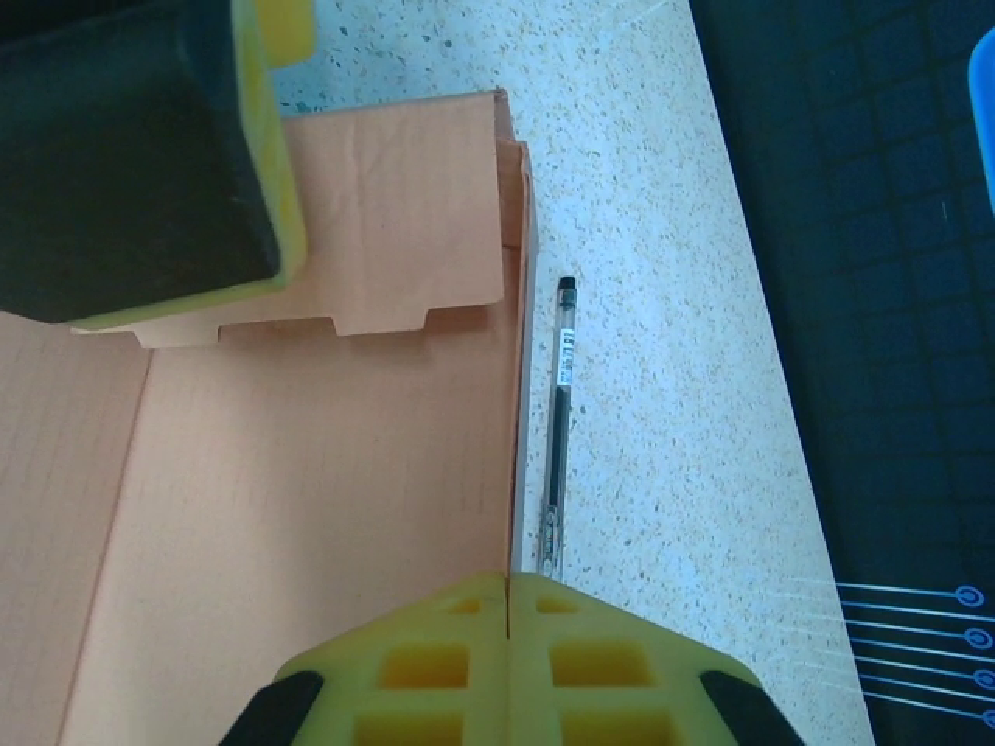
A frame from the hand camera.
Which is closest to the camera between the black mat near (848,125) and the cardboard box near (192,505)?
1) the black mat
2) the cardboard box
2) the cardboard box
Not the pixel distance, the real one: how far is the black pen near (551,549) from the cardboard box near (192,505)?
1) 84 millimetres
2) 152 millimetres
2) 152 millimetres
